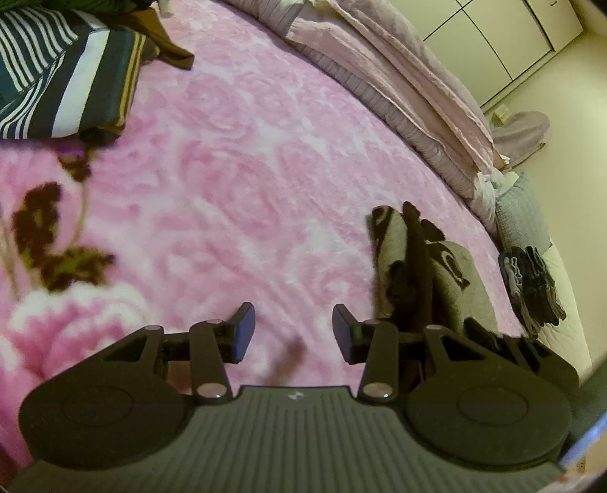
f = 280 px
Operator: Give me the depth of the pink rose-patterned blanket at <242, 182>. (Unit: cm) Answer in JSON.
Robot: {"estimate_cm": 22.7}
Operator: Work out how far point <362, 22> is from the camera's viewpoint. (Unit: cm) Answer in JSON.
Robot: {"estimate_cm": 50.7}
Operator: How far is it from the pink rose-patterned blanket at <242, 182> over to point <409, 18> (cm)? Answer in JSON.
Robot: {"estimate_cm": 225.0}
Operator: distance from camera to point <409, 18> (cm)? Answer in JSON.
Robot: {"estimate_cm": 149.7}
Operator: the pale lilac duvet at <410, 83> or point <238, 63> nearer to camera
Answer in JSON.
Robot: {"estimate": "point <238, 63>"}
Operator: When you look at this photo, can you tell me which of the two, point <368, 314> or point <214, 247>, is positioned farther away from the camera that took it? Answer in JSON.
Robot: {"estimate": "point <368, 314>"}
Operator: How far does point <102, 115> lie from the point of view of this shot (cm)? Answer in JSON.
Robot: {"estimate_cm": 13.3}
